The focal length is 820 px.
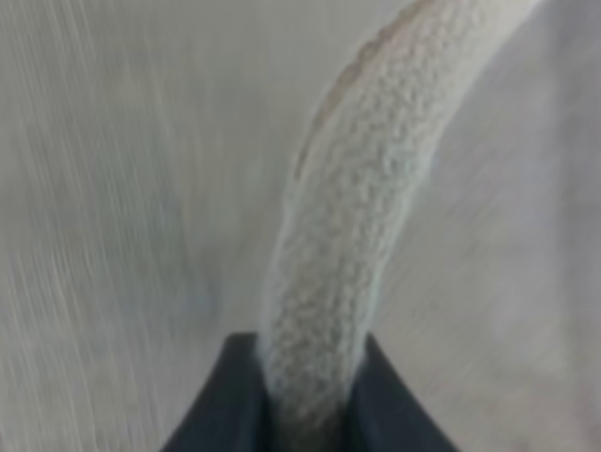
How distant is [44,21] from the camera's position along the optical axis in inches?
6.83

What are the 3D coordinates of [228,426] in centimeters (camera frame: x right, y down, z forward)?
(-0.8, 2.3, 9.4)

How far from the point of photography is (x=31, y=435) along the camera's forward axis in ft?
0.620

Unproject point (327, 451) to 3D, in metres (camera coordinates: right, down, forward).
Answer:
(0.003, 0.028, 0.103)

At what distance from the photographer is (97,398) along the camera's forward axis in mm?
189

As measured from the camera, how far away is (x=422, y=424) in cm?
9.5

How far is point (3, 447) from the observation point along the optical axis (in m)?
0.189

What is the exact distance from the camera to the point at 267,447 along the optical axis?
0.330 ft

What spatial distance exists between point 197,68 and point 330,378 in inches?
3.97

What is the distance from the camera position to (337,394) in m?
0.100

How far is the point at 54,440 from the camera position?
190mm

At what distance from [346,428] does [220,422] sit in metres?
0.016

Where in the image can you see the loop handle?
(356, 202)
